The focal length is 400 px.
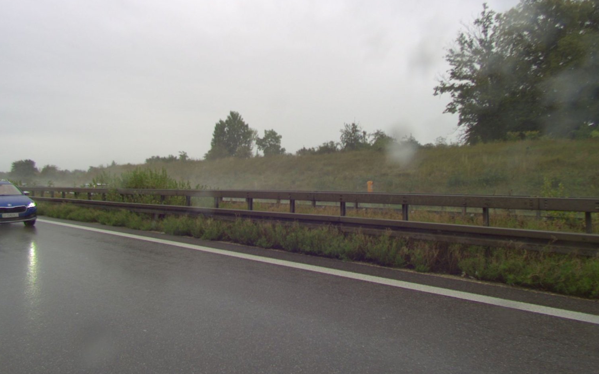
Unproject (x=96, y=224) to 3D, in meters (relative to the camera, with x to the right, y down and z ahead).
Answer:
(-7.22, 1.30, 13.82)

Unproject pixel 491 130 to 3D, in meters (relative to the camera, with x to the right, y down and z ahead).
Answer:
(20.27, -5.89, 43.29)

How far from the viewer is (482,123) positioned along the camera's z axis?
148 ft

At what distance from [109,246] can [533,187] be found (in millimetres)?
26196

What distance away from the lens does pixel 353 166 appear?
134ft

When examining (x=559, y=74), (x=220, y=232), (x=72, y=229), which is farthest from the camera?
(x=559, y=74)

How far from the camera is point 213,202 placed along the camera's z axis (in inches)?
516

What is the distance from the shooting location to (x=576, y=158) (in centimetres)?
2940

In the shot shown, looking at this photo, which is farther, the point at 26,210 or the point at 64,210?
the point at 64,210

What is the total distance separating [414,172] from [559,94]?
1992cm

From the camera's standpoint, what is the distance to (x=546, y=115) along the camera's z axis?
4472 cm

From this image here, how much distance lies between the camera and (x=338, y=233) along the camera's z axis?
25.6 ft

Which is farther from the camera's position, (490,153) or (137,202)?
(490,153)

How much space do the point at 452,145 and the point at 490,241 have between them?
3515 centimetres

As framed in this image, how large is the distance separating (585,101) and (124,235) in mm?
45918

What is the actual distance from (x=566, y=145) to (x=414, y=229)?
31.4 m

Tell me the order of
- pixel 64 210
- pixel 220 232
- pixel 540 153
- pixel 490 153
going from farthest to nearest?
pixel 490 153
pixel 540 153
pixel 64 210
pixel 220 232

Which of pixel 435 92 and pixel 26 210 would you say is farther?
pixel 435 92

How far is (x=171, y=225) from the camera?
10648 millimetres

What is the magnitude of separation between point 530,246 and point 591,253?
0.68m

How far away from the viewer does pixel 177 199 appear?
1188 cm

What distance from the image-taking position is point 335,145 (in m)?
48.5

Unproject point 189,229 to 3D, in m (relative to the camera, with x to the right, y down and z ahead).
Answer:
(-2.91, 1.09, 10.41)
